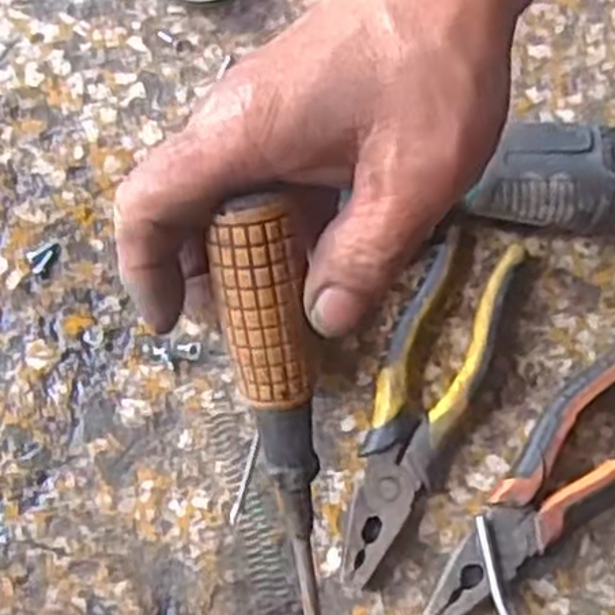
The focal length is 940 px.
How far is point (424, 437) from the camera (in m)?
0.473
